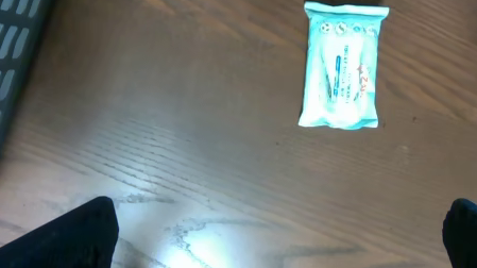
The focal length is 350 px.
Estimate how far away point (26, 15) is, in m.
0.280
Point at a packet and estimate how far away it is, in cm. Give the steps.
Pixel: (338, 105)
Opposite edges: (339, 127), (347, 5)
Span in the image = √((347 - 339)² + (127 - 5)²) = 122 px
Actual span ≈ 12.8 cm
Depth = focal length × actual span / span in the image = 350 × 12.8 / 122 = 36.7 cm
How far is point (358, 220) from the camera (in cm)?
40.2
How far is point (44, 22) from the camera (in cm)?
32.7
